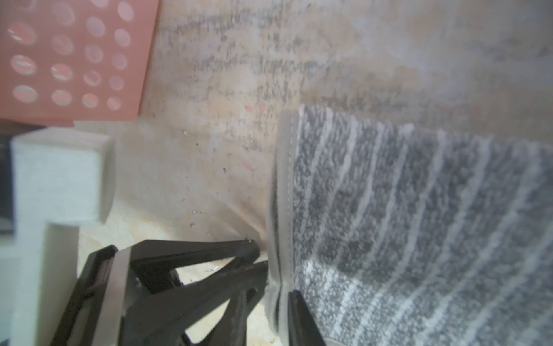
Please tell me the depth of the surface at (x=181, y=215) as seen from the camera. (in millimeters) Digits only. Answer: 181
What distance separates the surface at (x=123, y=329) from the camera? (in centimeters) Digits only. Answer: 7.7
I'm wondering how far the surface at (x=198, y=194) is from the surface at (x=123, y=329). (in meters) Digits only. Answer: 0.099
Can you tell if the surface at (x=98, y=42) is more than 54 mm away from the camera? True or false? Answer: True.
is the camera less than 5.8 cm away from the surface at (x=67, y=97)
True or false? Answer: False.
